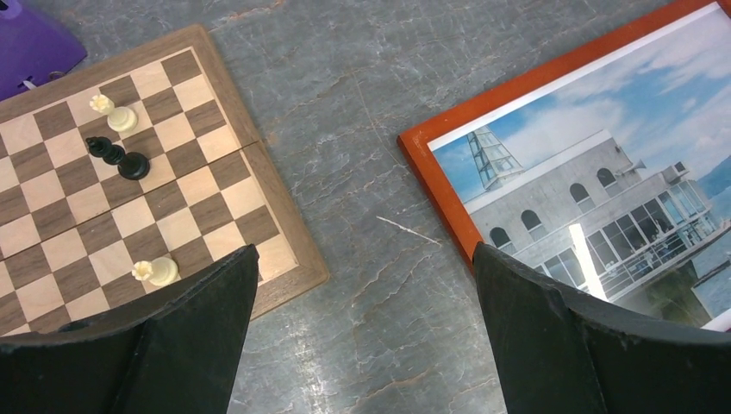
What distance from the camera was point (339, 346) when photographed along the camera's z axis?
33.9cm

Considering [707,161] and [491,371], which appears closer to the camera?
[491,371]

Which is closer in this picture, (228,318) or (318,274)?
(228,318)

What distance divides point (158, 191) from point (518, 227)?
337 mm

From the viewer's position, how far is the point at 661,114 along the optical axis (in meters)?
0.40

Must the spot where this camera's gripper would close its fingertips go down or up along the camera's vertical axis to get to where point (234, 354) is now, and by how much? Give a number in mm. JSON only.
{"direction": "down", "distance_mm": 30}

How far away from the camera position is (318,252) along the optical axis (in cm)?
34.4

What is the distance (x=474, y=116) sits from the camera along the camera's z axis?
379 millimetres

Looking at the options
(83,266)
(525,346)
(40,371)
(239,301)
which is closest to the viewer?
(40,371)

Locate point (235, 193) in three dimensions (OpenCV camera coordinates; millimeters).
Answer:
(-123, -14, 337)

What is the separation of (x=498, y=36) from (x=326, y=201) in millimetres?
268

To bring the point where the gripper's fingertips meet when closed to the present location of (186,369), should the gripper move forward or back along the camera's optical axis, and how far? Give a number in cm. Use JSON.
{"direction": "back", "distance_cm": 6.0}

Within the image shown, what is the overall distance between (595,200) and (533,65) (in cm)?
16.3

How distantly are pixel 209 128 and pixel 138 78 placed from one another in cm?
8.7

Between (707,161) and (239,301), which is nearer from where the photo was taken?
(239,301)

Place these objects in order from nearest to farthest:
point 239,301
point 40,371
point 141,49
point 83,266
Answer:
point 40,371 → point 239,301 → point 83,266 → point 141,49

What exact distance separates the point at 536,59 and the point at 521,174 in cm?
14.2

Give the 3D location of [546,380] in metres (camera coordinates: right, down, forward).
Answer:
(0.043, 0.043, 0.092)

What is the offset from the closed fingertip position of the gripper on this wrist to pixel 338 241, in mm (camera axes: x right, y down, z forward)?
(-30, 13, 210)

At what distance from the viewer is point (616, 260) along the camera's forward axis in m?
0.36

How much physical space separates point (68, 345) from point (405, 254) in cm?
31.6

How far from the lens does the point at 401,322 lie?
347 mm

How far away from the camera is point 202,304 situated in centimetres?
9.7

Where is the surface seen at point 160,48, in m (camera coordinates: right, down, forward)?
(-0.207, -0.157, 0.363)

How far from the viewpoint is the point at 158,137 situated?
1.124ft

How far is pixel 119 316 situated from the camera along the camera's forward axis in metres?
0.08

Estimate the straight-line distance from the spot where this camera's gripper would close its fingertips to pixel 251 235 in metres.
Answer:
0.21
